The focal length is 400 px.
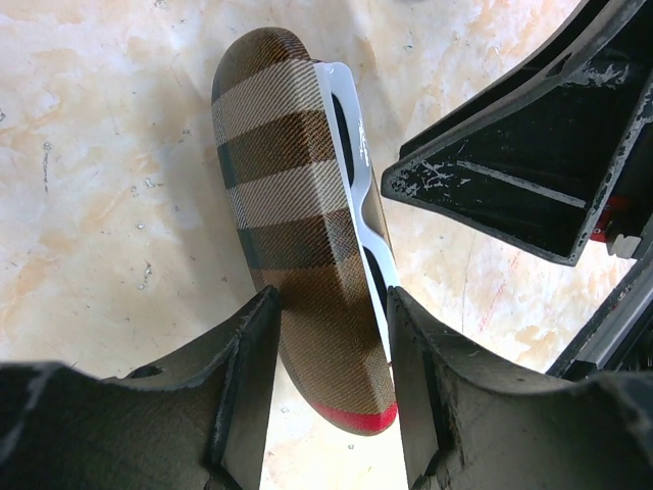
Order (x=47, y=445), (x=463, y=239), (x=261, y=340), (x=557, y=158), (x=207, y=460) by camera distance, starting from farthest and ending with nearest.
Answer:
(x=463, y=239) > (x=557, y=158) > (x=261, y=340) > (x=207, y=460) > (x=47, y=445)

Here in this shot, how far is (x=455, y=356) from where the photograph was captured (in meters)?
0.083

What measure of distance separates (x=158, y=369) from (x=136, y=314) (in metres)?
0.107

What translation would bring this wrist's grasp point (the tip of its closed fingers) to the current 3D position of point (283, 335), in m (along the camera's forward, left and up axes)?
(0.005, 0.020, -0.015)

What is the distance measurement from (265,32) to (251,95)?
2.2cm

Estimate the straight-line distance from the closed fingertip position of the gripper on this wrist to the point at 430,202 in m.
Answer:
0.057

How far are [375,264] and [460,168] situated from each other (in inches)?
2.43

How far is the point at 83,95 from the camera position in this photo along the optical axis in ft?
0.518

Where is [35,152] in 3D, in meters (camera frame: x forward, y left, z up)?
(0.151, 0.113, 0.036)

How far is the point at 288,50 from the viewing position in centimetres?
12.4

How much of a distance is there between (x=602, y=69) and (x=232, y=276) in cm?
16.1

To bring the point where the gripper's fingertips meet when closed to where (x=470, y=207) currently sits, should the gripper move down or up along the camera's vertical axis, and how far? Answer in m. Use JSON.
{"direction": "up", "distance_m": 0.034}

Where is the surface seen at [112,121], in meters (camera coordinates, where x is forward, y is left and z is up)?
(0.163, 0.091, 0.051)

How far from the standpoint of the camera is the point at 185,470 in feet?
0.210

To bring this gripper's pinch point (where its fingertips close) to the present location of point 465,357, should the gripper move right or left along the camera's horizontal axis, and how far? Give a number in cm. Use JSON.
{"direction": "right", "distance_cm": 2.7}

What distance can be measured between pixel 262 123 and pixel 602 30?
0.330 feet

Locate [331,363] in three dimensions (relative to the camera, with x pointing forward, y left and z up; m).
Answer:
(0.146, 0.000, -0.043)

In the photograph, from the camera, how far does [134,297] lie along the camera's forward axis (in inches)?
6.67

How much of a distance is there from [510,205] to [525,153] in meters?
0.021

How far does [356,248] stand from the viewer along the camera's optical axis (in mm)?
134

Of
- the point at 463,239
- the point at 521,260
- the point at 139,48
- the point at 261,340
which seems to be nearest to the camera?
the point at 261,340

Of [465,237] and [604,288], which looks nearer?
[465,237]

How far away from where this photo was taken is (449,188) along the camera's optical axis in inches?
6.26

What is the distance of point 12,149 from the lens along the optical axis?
14.7 cm

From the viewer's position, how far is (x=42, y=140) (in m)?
0.152

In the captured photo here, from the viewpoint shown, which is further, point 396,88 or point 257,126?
point 396,88
